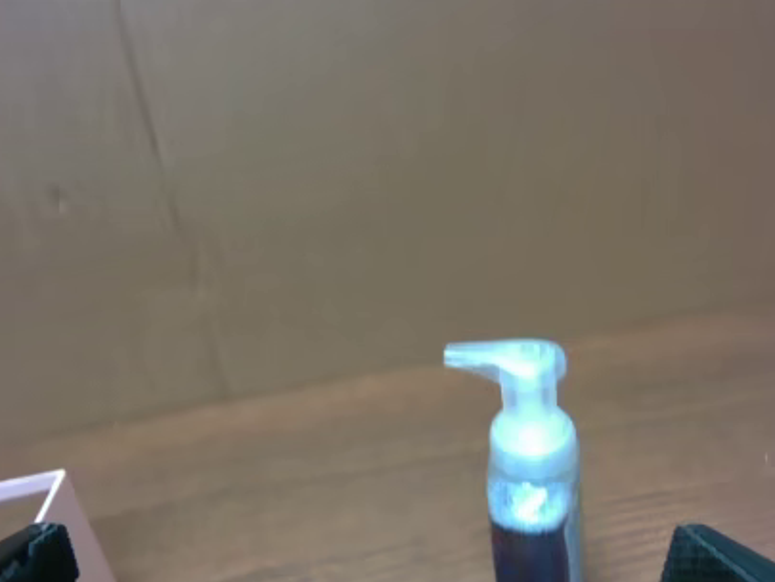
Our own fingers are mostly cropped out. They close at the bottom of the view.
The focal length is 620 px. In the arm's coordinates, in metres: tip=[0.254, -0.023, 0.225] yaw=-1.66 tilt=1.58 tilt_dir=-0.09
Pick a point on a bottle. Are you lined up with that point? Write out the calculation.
Bottle: pixel (532, 435)
Spot straight below the gripper: below the image
Offset right in the image ≈ 0.064 m
Offset up in the image ≈ 0.178 m
Image right, in the arm's axes = (cos(yaw), sin(yaw)) = (cos(-1.66), sin(-1.66)) = (-0.089, -0.996)
Image up, in the arm's axes = (-sin(yaw), cos(yaw)) = (0.996, -0.089)
Move = offset right * image right + offset up * image up = 0.064 * (-0.089, -0.996) + 0.178 * (0.996, -0.089) = (0.172, -0.080) m
Target = tip + move = (0.254, -0.023) + (0.172, -0.080) = (0.426, -0.103) m
Length of the move = sqrt(0.172^2 + (-0.080)^2) = 0.190 m
Lined up (within 0.02 m)? 0.190 >= 0.02, so no
